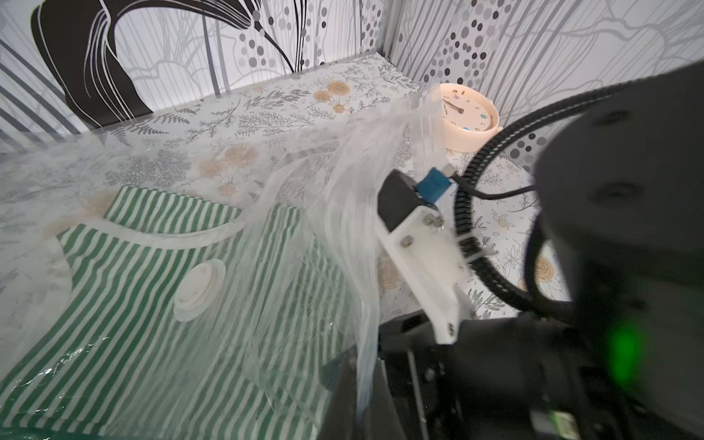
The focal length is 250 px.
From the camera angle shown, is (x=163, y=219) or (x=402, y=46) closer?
(x=163, y=219)

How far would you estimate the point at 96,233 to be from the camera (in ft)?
0.838

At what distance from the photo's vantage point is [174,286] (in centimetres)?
24.9

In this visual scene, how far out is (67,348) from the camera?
0.200m

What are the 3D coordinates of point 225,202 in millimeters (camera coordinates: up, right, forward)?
(20, -156, 299)

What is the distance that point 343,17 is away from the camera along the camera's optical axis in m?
0.453

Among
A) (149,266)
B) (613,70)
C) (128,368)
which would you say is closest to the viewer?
(128,368)

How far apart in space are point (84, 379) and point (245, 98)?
35.9 cm

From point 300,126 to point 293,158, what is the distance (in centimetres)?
6.7

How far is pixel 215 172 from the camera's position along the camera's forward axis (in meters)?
0.311

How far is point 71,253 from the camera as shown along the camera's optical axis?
243mm

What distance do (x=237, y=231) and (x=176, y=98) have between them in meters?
0.237

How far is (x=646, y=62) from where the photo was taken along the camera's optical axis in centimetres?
32.2

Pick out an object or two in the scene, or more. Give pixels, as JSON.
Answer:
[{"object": "clear crinkly plastic vacuum bag", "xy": [323, 172]}]

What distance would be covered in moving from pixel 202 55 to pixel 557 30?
0.526 meters

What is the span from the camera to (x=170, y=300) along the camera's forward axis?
0.794 feet

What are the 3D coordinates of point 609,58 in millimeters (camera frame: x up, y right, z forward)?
(212, 357, 344)
